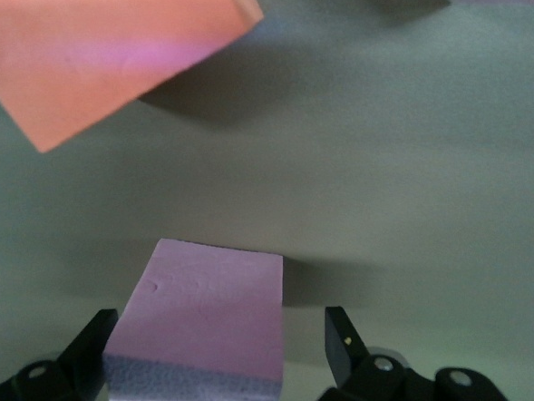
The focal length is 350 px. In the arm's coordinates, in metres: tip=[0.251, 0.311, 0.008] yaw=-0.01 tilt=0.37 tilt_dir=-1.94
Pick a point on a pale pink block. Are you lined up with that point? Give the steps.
Pale pink block: pixel (67, 42)
Where the gripper would land: (228, 288)
Error right in the picture ≈ -0.019 m
Error up in the picture ≈ 0.121 m
Picture right, in the arm's axes = (cos(yaw), sin(yaw)) = (cos(-0.01), sin(-0.01)) = (1.000, -0.010)
Picture up, in the arm's axes = (-sin(yaw), cos(yaw)) = (0.010, 1.000)
Move = error right · picture right + error up · picture up = -0.019 · (1.000, -0.010) + 0.121 · (0.010, 1.000) = (-0.018, 0.121) m
Target = tip + move = (0.251, 0.311) + (-0.018, 0.121) = (0.233, 0.432) m
Length of the move = √((-0.018)² + 0.121²) = 0.122 m
Lined up (within 0.02 m)? 0.122 ≥ 0.02, so no
